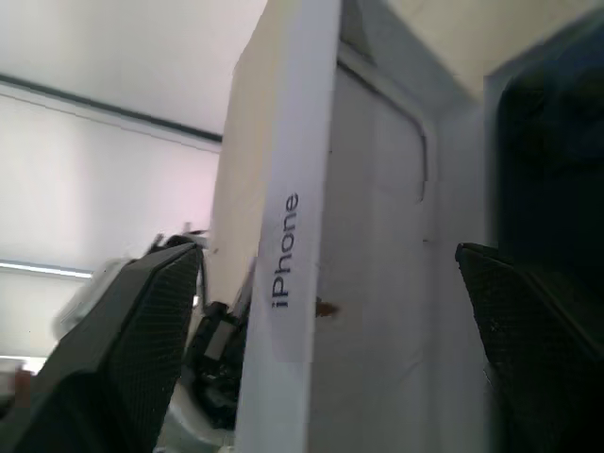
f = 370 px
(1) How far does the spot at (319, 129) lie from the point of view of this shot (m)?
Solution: The spot at (319, 129) sits about 0.089 metres away.
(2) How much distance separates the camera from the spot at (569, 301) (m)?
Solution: Approximately 0.064 metres.
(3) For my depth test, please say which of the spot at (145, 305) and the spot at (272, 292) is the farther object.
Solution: I'd go with the spot at (272, 292).
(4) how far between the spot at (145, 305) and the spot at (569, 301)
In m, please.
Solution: Close to 0.074 metres.
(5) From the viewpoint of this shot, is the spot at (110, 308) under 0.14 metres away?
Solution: Yes.
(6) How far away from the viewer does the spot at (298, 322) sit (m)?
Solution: I'd say 0.084 metres.
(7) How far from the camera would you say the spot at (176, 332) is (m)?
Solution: It's roughly 0.078 metres from the lens.
